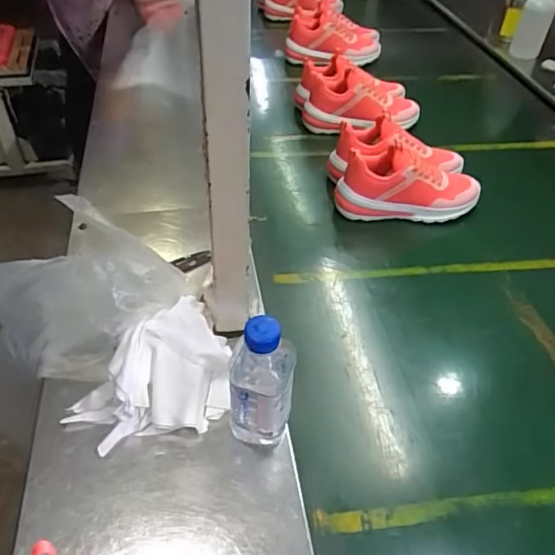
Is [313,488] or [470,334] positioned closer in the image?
[313,488]

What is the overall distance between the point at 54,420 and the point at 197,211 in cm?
40.2

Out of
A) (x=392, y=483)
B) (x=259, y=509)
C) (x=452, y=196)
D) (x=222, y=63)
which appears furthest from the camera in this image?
(x=452, y=196)

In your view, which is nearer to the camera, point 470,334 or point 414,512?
point 414,512

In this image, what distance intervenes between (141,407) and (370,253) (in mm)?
488

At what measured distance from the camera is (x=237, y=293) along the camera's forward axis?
0.59 metres

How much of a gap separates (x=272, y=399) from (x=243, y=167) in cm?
21.8

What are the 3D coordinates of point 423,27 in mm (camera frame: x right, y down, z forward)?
(445, -764, 1566)

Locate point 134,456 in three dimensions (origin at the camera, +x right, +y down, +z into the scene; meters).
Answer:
(-0.148, 0.185, 0.531)

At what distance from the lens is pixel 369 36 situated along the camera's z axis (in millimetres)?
1331

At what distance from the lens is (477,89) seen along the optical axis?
1.32 metres

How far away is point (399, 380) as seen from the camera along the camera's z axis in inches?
25.69

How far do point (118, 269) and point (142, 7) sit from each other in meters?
1.22

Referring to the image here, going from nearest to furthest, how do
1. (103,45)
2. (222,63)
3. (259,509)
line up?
(222,63), (259,509), (103,45)

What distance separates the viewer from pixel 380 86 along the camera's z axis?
3.586 feet

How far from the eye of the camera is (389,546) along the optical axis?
49.8 cm

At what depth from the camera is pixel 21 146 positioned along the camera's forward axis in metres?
1.85

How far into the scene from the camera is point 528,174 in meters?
1.02

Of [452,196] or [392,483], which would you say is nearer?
[392,483]

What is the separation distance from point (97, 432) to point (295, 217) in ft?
1.54

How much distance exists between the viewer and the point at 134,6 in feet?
4.90

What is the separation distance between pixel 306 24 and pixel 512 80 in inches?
21.13

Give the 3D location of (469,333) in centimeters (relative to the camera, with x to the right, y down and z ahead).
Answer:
(26.1, 7.6, 69.9)
